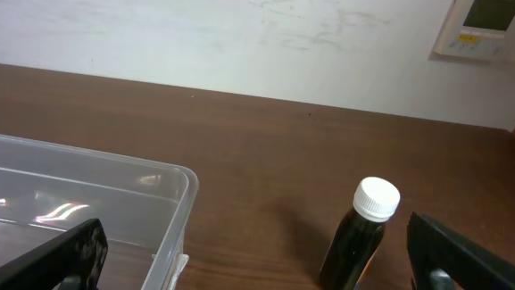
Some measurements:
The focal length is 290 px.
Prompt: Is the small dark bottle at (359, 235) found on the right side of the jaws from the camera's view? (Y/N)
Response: Y

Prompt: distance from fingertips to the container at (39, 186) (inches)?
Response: 9.9 inches

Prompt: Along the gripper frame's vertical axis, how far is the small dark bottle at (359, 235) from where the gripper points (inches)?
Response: 3.7 inches down

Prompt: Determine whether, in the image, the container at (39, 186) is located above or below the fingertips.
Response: above

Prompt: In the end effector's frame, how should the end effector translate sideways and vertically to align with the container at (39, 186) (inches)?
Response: 7.4 inches left and 3.4 inches down

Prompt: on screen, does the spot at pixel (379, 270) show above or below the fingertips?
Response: below

